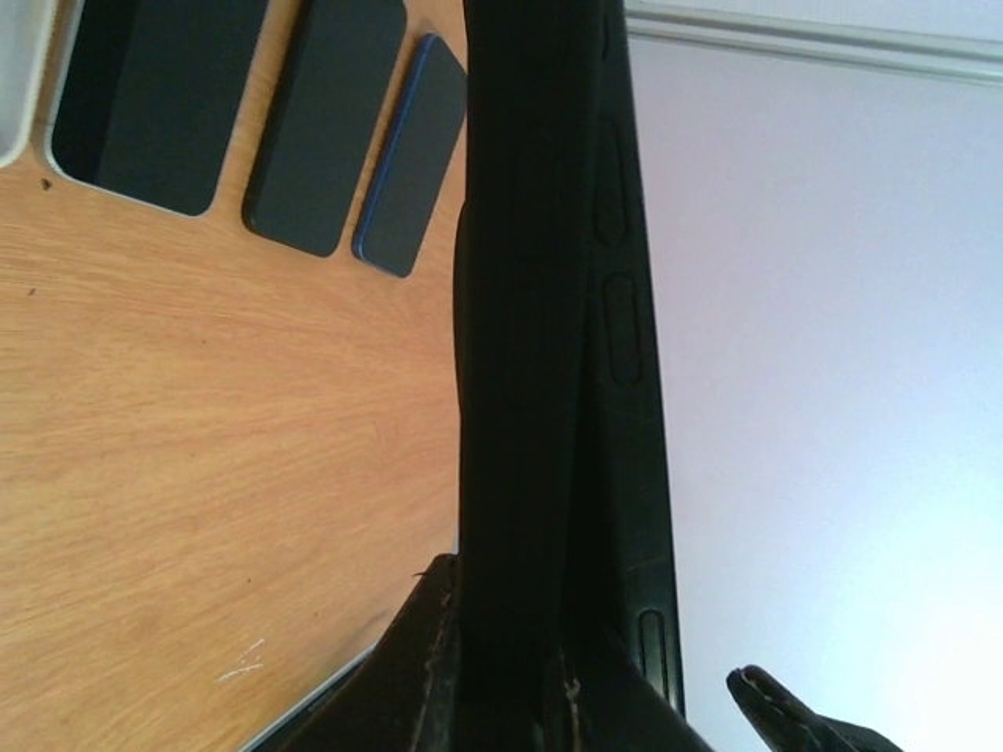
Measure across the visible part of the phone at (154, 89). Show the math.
Actual span ≈ 6.7 cm
Edges: (64, 67), (237, 110)
Apparent span = √((237 − 64)² + (110 − 67)²) = 178 px
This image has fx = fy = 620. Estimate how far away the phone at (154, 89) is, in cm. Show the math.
Distance from the camera = focal length × actual span / apparent span = 620 × 6.7 / 178 = 23.3 cm
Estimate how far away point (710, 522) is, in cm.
70.5
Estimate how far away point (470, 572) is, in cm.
6.4
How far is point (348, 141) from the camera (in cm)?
32.9
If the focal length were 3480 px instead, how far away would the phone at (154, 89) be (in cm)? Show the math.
Distance from the camera = focal length × actual span / apparent span = 3480 × 6.7 / 178 = 131.0 cm
